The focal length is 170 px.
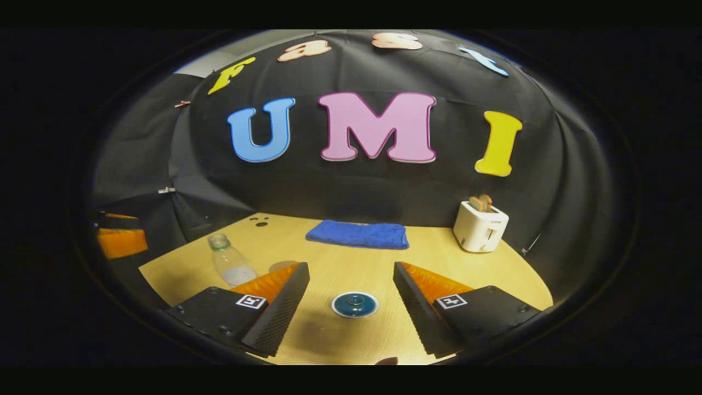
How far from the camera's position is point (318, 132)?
497 millimetres

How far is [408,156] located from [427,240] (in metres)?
0.352

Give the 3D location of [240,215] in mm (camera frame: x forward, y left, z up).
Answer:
(725, 585, -31)

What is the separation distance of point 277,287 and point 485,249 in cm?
62.3

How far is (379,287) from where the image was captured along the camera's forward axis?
14.09 inches

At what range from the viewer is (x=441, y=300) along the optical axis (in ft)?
0.223

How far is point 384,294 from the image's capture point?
328mm

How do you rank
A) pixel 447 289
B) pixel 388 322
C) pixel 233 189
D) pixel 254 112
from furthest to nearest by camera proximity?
1. pixel 233 189
2. pixel 254 112
3. pixel 388 322
4. pixel 447 289

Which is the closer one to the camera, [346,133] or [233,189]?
[346,133]

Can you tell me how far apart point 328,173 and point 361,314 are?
51.9 cm

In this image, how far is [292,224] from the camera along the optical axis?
0.696 metres

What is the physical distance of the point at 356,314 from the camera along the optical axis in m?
0.253

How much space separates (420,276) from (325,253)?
43.4 cm

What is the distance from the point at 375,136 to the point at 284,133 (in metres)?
0.323

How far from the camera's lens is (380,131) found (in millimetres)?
464

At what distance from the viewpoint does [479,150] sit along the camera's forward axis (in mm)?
417

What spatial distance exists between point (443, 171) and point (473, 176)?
0.139 meters

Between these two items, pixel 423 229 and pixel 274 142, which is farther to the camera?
pixel 423 229

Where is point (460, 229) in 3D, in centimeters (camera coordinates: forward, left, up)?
(48.9, -39.1, -7.6)

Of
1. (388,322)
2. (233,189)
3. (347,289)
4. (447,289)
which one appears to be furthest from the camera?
(233,189)

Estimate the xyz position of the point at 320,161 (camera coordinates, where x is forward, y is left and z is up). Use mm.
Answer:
(565, 113, 202)

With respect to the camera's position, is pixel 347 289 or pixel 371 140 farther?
pixel 371 140

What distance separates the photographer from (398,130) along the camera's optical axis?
1.478ft
